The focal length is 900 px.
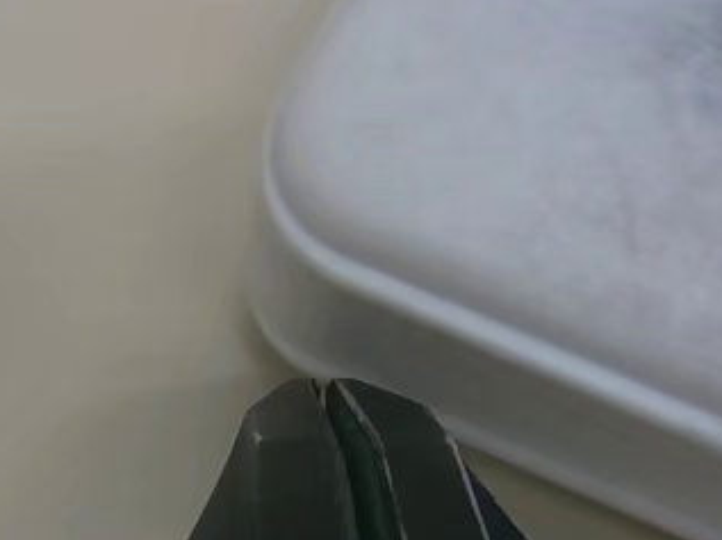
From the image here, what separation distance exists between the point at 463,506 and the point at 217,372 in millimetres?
49

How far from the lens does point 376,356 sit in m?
0.096

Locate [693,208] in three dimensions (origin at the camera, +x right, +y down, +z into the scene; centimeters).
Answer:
(3.2, -0.6, 9.3)

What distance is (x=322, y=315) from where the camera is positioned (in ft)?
0.309

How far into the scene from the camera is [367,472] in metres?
0.070

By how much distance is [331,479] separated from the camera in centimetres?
7.0

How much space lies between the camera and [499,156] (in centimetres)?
9.3

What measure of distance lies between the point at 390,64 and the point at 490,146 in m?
0.014

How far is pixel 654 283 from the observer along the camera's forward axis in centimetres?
8.7

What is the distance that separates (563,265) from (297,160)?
0.089ft

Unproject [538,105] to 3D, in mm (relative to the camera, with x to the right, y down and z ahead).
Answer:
(18, -17, 97)

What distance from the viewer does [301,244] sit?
0.294 ft

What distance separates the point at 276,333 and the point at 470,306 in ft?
0.082

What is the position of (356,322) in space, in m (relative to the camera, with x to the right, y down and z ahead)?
(-0.001, 0.005, 0.093)

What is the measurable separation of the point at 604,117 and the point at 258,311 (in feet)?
0.140

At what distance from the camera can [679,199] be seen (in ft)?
0.307

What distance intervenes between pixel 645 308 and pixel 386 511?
34 millimetres

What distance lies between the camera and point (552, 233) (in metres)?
0.089
